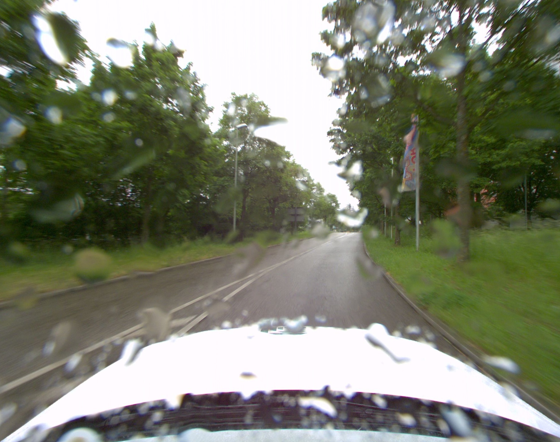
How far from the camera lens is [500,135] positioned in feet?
27.2

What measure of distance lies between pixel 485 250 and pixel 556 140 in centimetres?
2062

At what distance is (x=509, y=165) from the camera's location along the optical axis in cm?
1671

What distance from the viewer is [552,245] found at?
675 cm

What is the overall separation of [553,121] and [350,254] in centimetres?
978

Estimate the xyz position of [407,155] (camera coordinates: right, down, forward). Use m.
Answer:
(5.58, -2.82, 12.15)

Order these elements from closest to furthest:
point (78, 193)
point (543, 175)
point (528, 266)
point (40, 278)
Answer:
1. point (528, 266)
2. point (40, 278)
3. point (78, 193)
4. point (543, 175)

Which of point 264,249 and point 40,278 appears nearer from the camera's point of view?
point 40,278

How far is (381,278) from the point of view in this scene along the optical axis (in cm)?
771

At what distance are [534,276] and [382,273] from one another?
343 centimetres

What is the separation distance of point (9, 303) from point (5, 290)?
69 centimetres

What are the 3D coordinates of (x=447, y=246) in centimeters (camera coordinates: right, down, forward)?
(521, 77, 867)

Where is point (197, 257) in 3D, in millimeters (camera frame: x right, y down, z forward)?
(-3663, 1622, 12375)

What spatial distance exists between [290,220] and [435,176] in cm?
2630

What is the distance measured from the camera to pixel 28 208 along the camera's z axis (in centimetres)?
1527

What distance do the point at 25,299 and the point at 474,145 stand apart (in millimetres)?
18318

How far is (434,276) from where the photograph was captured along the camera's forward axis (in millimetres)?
6546

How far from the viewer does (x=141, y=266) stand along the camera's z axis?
9606 millimetres

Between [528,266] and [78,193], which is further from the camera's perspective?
[78,193]

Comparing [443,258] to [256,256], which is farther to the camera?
[256,256]

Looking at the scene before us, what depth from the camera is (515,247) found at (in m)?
6.87

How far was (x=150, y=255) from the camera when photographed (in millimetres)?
11704

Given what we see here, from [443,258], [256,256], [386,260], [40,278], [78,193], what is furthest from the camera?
[78,193]
